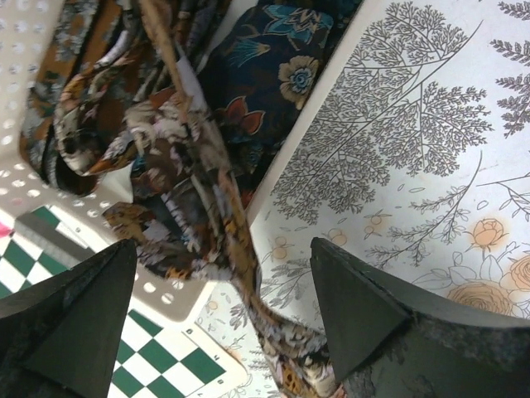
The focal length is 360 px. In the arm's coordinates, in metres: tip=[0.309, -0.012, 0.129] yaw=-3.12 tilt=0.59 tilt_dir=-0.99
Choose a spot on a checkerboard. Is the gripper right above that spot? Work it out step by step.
Checkerboard: pixel (173, 364)
Spot straight below the gripper: (227, 240)
Gap right in the picture ≈ -0.107 m
Gap up in the picture ≈ -0.228 m
Picture right, in the arm's axes = (cos(yaw), sin(yaw)) = (cos(-3.12), sin(-3.12)) = (-1.000, -0.022)
Picture up, in the arm's axes = (-sin(yaw), cos(yaw)) = (0.022, -1.000)
Move = gap right × picture right + gap up × picture up = -0.107 × (-1.000, -0.022) + (-0.228) × (0.022, -1.000) = (0.102, 0.230) m
Target = tip + move = (0.309, -0.012) + (0.102, 0.230) = (0.411, 0.218) m
Distance to move = √(0.102² + 0.230²) = 0.252 m
Lined up (within 0.02 m)? 0.252 ≥ 0.02, so no
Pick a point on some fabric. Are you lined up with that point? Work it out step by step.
Fabric: pixel (266, 58)
Spot straight below the gripper: (227, 240)
Gap right in the picture ≈ 0.004 m
Gap up in the picture ≈ 0.073 m
Picture right, in the arm's axes = (cos(yaw), sin(yaw)) = (cos(-3.12), sin(-3.12)) = (-1.000, -0.022)
Picture up, in the arm's axes = (-sin(yaw), cos(yaw)) = (0.022, -1.000)
Move = gap right × picture right + gap up × picture up = 0.004 × (-1.000, -0.022) + 0.073 × (0.022, -1.000) = (-0.002, -0.073) m
Target = tip + move = (0.309, -0.012) + (-0.002, -0.073) = (0.307, -0.085) m
Distance to move = √((-0.002)² + (-0.073)²) = 0.073 m
Lined up (within 0.02 m)? 0.073 ≥ 0.02, so no
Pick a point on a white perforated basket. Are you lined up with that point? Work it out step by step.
White perforated basket: pixel (0, 29)
Spot straight below the gripper: (227, 240)
Gap right in the picture ≈ -0.176 m
Gap up in the picture ≈ 0.094 m
Picture right, in the arm's axes = (cos(yaw), sin(yaw)) = (cos(-3.12), sin(-3.12)) = (-1.000, -0.022)
Picture up, in the arm's axes = (-sin(yaw), cos(yaw)) = (0.022, -1.000)
Move = gap right × picture right + gap up × picture up = -0.176 × (-1.000, -0.022) + 0.094 × (0.022, -1.000) = (0.178, -0.090) m
Target = tip + move = (0.309, -0.012) + (0.178, -0.090) = (0.487, -0.102) m
Distance to move = √(0.178² + (-0.090)²) = 0.199 m
Lined up (within 0.02 m)? 0.199 ≥ 0.02, so no
